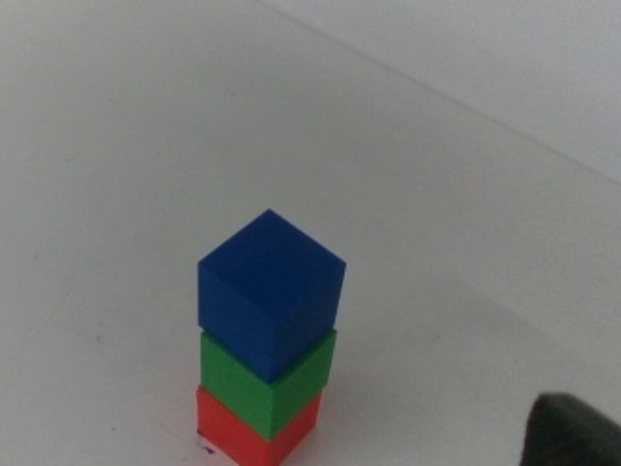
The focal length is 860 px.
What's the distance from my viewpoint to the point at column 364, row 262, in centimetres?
Maybe 58.9 cm.
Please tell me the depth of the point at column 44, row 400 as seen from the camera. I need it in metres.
The depth is 0.495 m.
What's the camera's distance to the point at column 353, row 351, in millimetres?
The depth is 543 mm.
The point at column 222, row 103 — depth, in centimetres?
Its depth is about 67.5 cm.
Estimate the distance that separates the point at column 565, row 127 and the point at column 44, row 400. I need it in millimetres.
Straight line: 421 mm.
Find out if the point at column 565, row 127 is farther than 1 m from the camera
No.
